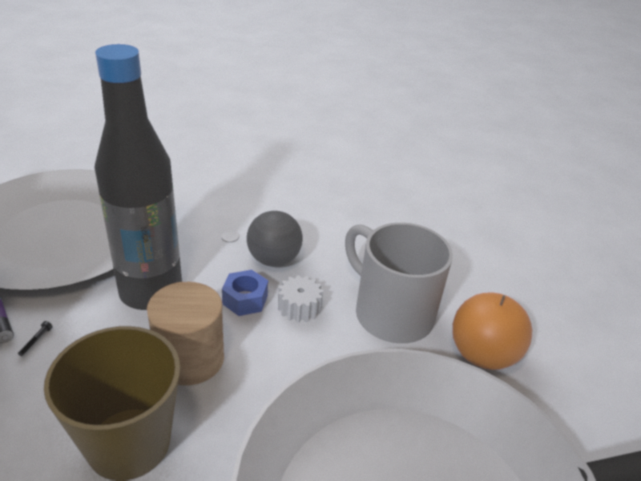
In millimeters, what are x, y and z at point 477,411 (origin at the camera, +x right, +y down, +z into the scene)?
(121, 132, 457)

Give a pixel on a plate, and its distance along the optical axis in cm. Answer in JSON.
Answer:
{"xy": [51, 230], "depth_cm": 61.6}

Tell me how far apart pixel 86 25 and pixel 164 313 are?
33.54 inches

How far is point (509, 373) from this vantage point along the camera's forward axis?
0.514 meters

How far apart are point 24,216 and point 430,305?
1.432ft

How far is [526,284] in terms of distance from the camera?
0.610m

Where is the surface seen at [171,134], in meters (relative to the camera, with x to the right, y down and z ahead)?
(-0.202, -0.144, 0.801)

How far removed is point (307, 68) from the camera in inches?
39.96

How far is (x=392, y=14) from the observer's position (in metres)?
1.284

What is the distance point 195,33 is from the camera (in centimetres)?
110.8

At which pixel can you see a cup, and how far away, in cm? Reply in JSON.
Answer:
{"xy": [114, 394], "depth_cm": 44.1}

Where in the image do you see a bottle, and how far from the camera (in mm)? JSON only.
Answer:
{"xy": [135, 183], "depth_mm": 458}

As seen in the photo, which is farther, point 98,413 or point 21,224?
point 21,224

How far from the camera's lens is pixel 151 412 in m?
0.365

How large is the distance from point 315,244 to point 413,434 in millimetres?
244

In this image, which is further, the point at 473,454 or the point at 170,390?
the point at 473,454

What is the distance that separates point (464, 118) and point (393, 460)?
611 millimetres

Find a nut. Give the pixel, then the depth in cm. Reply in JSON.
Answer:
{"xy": [244, 284], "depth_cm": 56.6}

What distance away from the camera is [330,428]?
45.3 cm

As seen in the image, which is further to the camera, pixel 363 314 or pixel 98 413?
pixel 363 314

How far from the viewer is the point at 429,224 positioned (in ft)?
2.235
